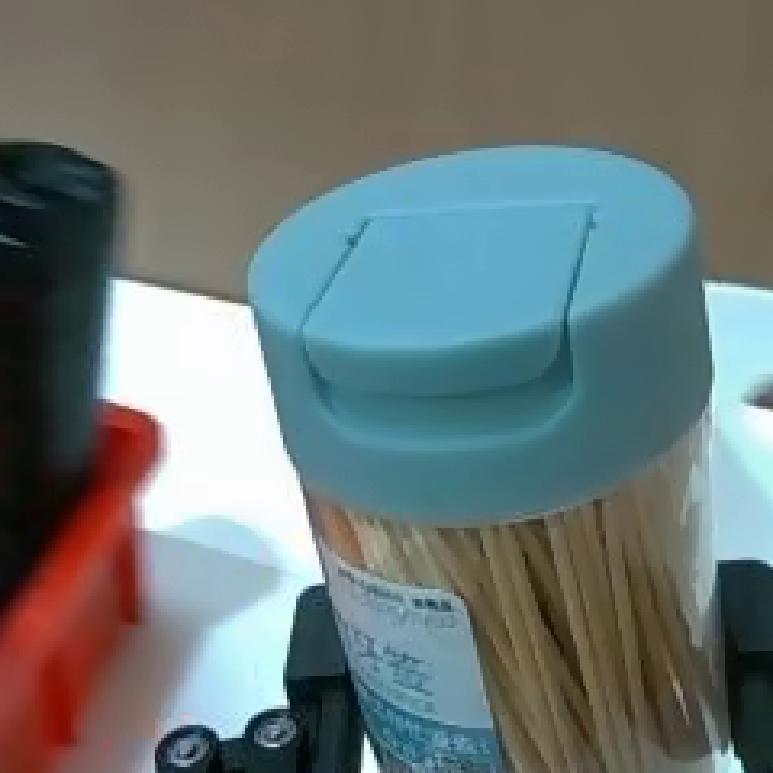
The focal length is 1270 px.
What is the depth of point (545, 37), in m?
0.480
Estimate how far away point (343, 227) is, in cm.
13.1
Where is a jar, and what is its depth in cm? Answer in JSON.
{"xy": [484, 320], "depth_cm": 11.0}
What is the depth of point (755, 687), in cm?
14.1
